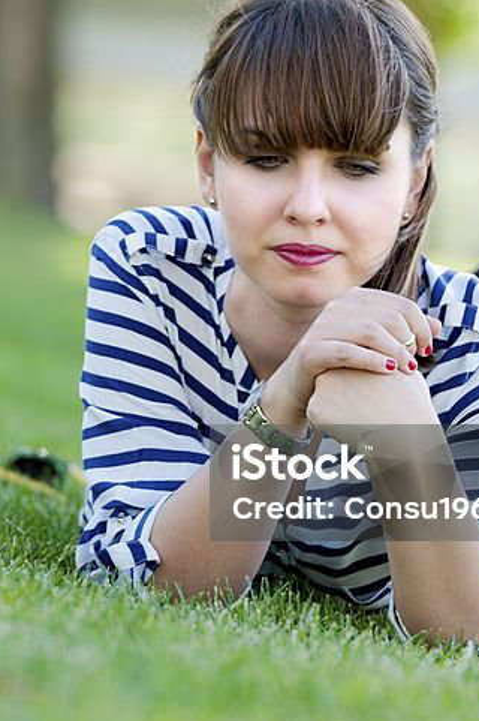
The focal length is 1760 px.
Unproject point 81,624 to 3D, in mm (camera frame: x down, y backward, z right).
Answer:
(328, -2245, -197)

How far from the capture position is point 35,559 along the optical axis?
2.94 metres

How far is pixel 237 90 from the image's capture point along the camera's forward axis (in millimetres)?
2605

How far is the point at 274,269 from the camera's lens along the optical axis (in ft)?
8.70

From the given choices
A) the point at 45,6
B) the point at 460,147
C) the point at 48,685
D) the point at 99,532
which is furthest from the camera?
the point at 460,147

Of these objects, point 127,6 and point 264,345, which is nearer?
point 264,345

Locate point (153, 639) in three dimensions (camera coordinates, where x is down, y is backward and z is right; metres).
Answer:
(0.34, -2.21, -0.11)

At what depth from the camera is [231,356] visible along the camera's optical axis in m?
2.89

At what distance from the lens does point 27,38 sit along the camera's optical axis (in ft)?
54.6

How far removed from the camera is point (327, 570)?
298 centimetres

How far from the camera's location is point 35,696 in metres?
1.83

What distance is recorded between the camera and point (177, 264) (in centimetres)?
294

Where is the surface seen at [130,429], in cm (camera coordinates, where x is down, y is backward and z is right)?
(11, -283, -17)

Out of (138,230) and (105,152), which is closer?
(138,230)

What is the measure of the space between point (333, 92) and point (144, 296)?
531mm

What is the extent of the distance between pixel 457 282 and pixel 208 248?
0.42 m

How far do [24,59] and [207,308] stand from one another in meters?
14.2

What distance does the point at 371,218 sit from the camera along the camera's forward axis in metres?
2.62

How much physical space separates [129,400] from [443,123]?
0.75 m

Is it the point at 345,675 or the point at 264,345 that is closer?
the point at 345,675

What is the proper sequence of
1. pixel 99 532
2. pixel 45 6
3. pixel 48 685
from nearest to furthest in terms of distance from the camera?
1. pixel 48 685
2. pixel 99 532
3. pixel 45 6

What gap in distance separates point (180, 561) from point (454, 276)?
0.70 meters

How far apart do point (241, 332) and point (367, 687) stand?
0.92m
